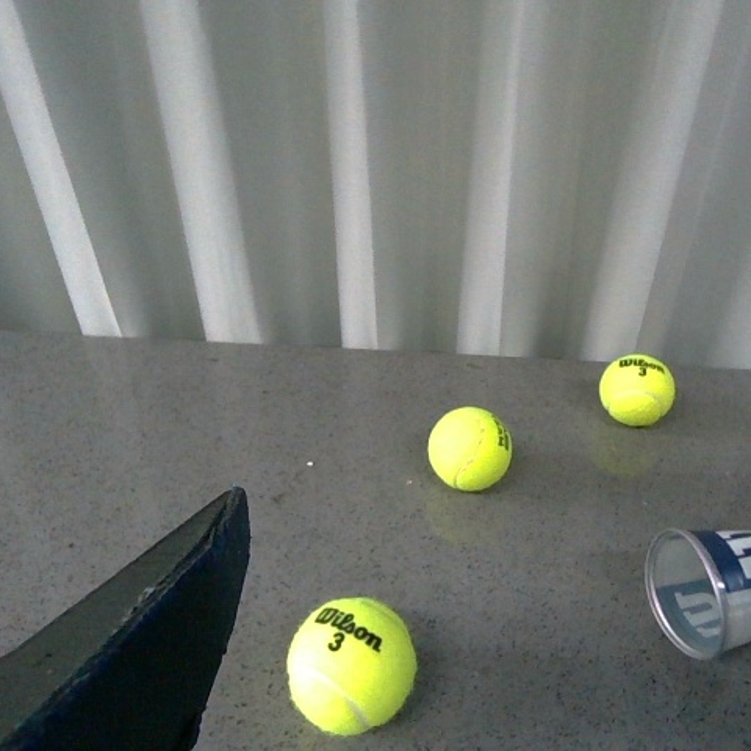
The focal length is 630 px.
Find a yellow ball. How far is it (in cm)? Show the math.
Position in the image: (351, 661)
Endpoints: (288, 666), (415, 666)
Size in pixels = 415 - 288 = 127 px
Actual size ≈ 6.6 cm
Depth = focal length × actual size / size in pixels = 630 × 6.6 / 127 = 32.7 cm
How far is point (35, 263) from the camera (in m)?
0.693
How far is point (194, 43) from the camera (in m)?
0.528
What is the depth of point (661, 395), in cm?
57.6
